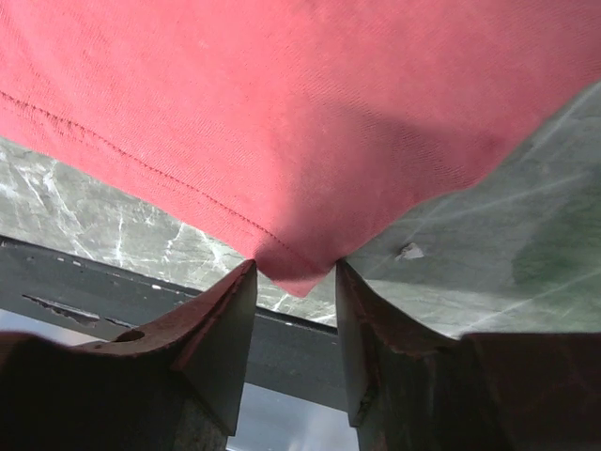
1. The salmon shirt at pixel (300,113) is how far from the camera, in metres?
Approximately 0.100 metres.
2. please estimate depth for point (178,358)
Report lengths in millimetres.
Point (178,358) sits about 64 millimetres away.
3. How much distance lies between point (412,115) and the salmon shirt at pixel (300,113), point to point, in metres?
I get 0.029 metres.
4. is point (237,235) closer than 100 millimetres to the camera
no
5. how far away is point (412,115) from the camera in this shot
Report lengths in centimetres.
Approximately 9.1 centimetres.
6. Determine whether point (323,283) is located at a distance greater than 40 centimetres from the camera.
no
